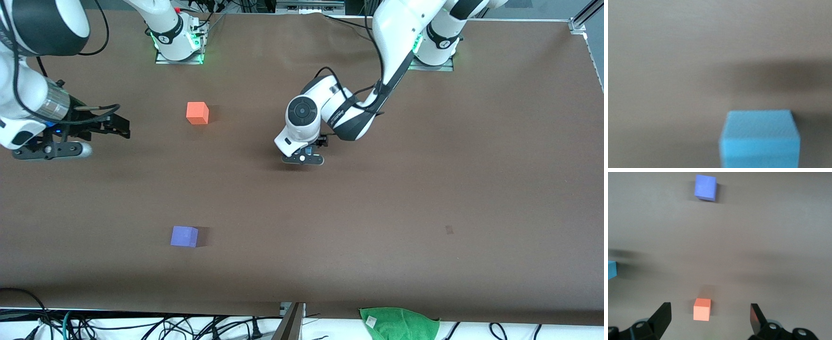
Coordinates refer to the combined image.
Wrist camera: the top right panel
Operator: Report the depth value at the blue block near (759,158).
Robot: Seen from the camera, the blue block near (759,158) lies at a depth of 0.156 metres.
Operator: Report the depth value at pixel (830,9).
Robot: Seen from the camera, pixel (830,9) lies at a depth of 0.188 metres.
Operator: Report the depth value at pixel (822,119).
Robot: Seen from the camera, pixel (822,119) lies at a depth of 0.212 metres.
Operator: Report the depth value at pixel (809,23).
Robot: Seen from the camera, pixel (809,23) lies at a depth of 0.193 metres.
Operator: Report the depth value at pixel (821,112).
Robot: Seen from the camera, pixel (821,112) lies at a depth of 0.211 metres.
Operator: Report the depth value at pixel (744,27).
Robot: Seen from the camera, pixel (744,27) lies at a depth of 0.202 metres.
